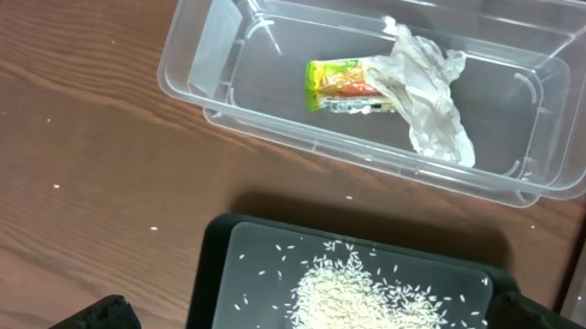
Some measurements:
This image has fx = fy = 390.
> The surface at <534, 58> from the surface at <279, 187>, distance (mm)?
roughly 260 mm
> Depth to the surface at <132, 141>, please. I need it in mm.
roughly 432 mm
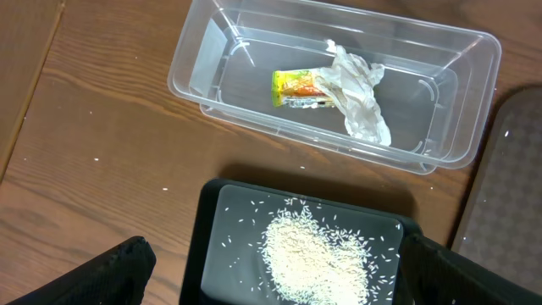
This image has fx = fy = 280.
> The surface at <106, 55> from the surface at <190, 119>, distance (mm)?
roughly 192 mm
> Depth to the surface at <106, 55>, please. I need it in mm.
roughly 452 mm
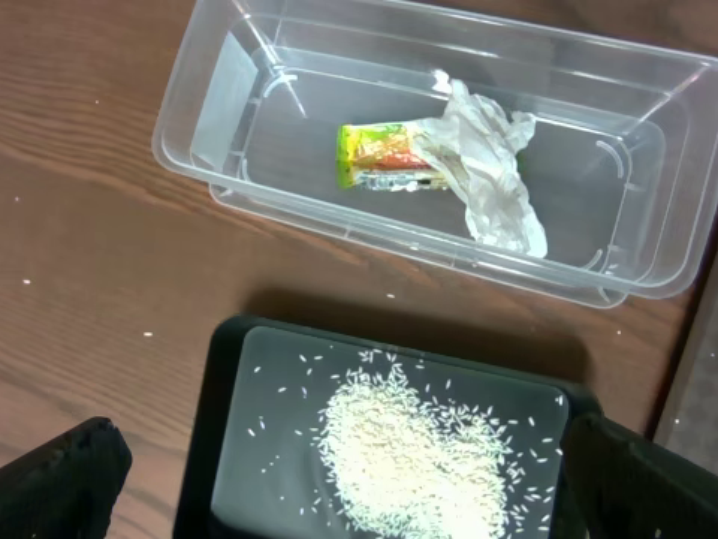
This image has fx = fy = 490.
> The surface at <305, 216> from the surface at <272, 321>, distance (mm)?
roughly 86 mm
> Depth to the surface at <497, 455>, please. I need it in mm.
roughly 350 mm
